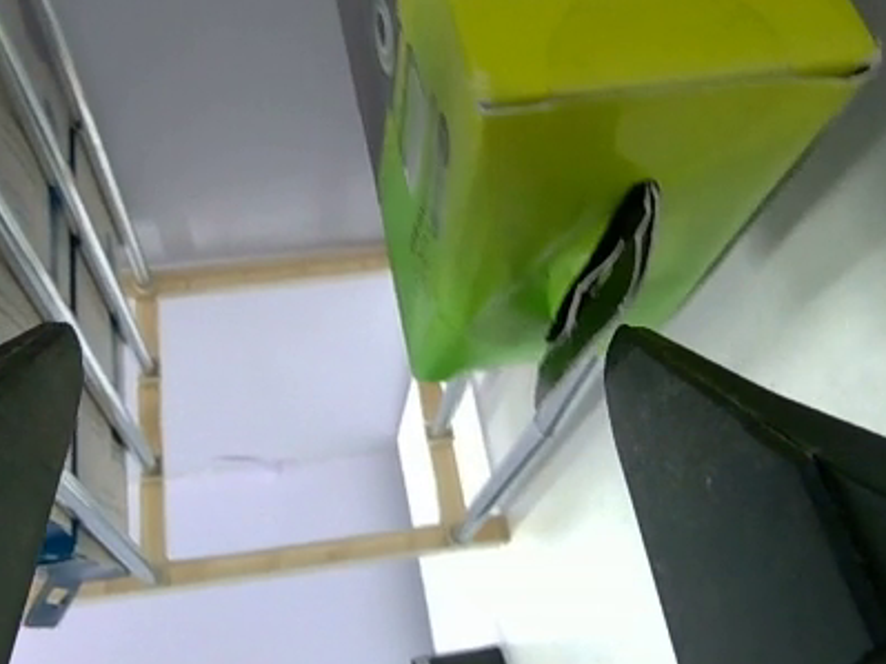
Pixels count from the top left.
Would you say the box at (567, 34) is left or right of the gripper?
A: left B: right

B

